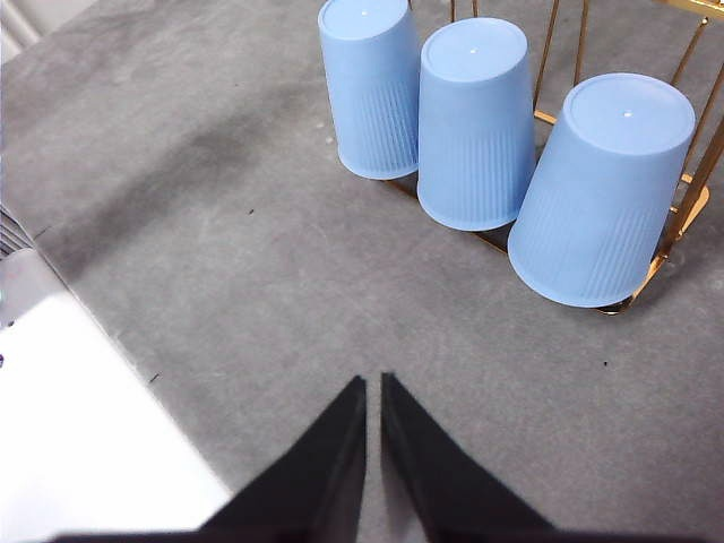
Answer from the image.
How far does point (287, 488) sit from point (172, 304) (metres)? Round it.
approx 0.37 m

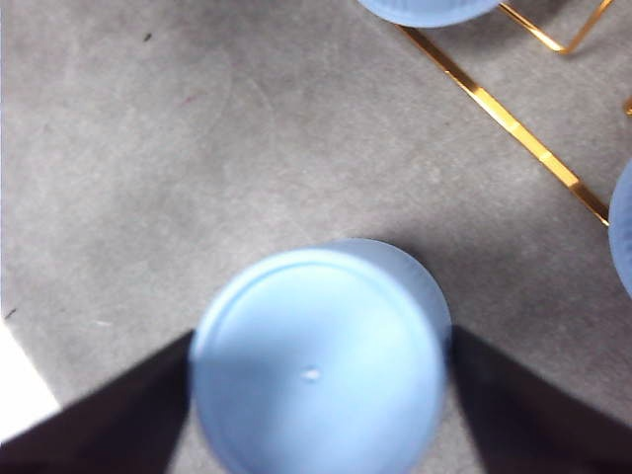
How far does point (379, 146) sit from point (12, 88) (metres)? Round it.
approx 0.20 m

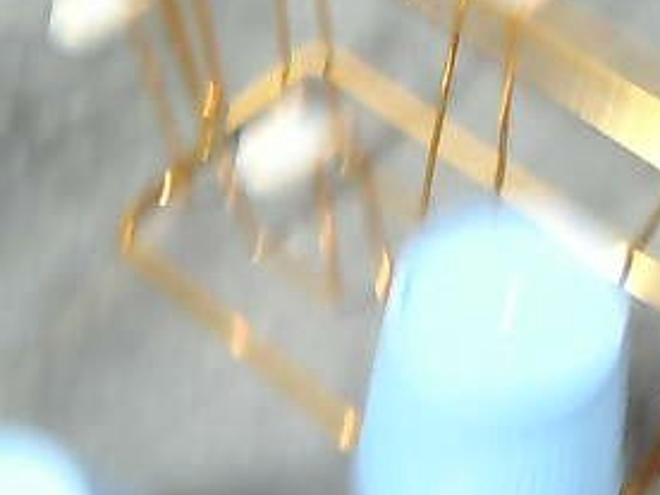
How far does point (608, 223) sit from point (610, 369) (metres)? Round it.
approx 0.20 m

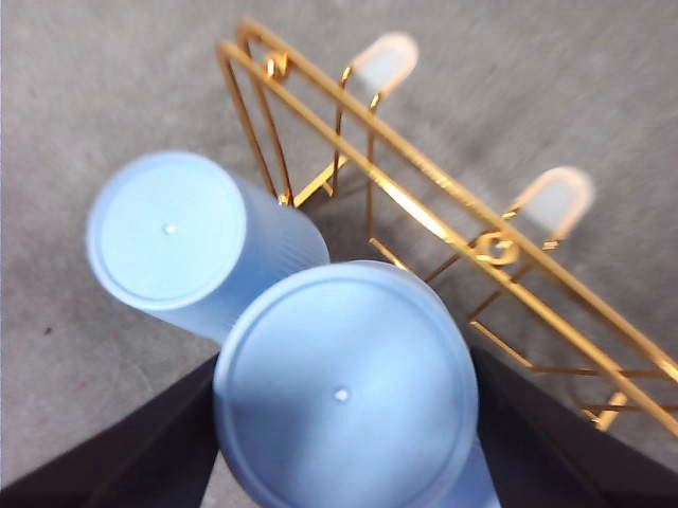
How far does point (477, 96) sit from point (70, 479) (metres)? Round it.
approx 0.33 m

